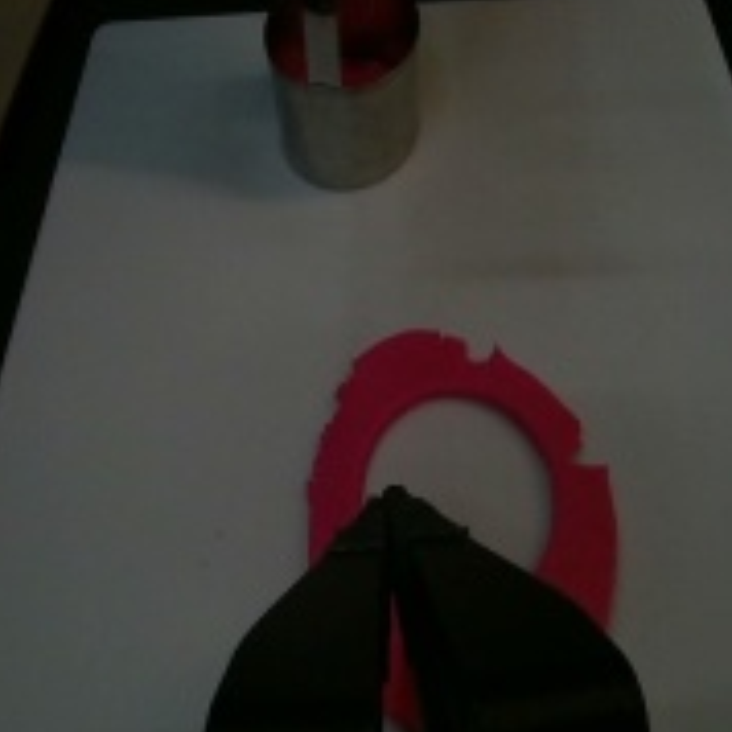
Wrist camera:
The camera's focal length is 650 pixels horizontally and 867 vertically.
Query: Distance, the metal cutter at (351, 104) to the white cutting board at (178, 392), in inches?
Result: 4.0 in
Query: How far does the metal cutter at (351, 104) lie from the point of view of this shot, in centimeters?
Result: 24.2 cm
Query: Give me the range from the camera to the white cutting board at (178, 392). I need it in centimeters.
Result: 21.9 cm
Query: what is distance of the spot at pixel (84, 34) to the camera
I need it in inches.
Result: 12.7 in
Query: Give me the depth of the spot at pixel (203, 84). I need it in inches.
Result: 11.5 in
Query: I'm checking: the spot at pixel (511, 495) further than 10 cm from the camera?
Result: yes
